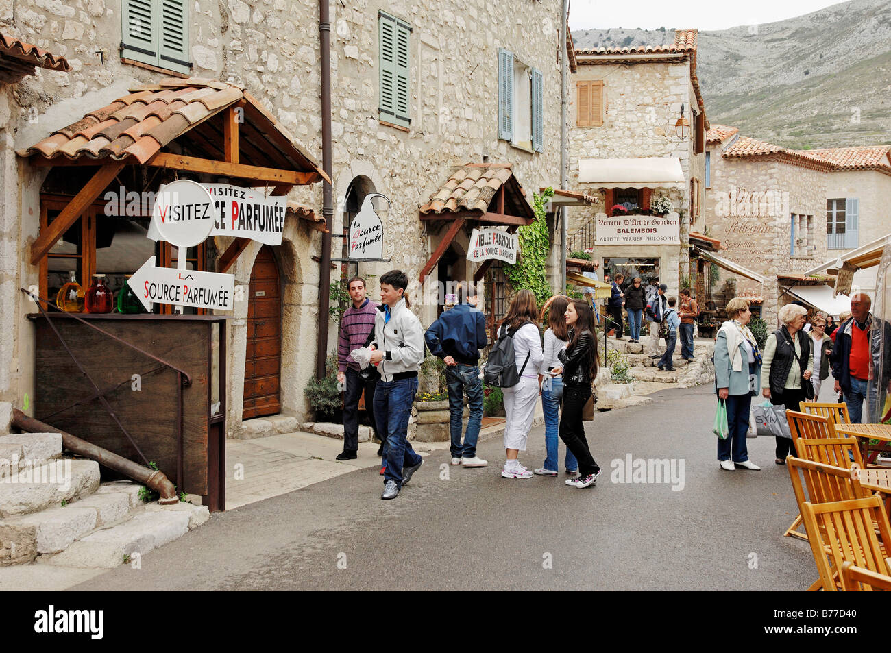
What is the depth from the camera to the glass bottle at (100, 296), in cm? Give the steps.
Edges: (99, 274), (99, 313)
True size across the view ≈ 34.0 cm
Size in pixels = 313 - 274 = 39 px
Focal length ≈ 800 px
Distance = focal length · true size / size in pixels = 800 · 34.0 / 39 = 697.4 cm
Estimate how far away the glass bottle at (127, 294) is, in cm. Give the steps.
Edges: (125, 278), (144, 312)
True size across the view ≈ 33.7 cm
Size in pixels = √((144 - 125)² + (312 - 278)²) = 39 px
Distance = focal length · true size / size in pixels = 800 · 33.7 / 39 = 691.3 cm
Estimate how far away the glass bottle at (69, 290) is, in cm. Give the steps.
Edges: (71, 271), (71, 312)
True size across the view ≈ 35.3 cm
Size in pixels = 312 - 271 = 41 px
Distance = focal length · true size / size in pixels = 800 · 35.3 / 41 = 688.8 cm
